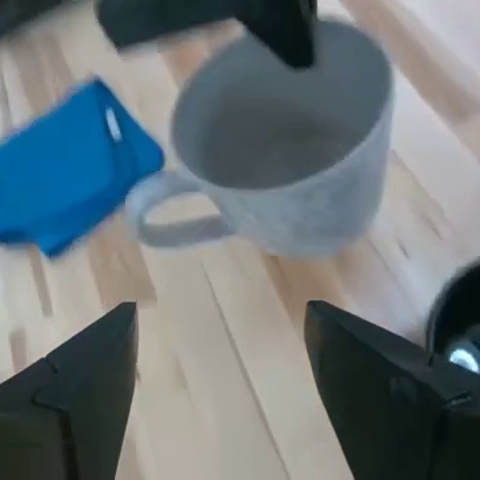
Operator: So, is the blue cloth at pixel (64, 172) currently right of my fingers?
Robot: No.
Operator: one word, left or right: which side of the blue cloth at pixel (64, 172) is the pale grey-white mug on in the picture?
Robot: Right.
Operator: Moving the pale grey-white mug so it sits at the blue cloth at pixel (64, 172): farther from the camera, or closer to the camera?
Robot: Farther.
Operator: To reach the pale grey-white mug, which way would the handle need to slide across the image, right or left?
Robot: Right.
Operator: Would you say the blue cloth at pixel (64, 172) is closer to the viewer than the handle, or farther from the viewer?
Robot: Farther.
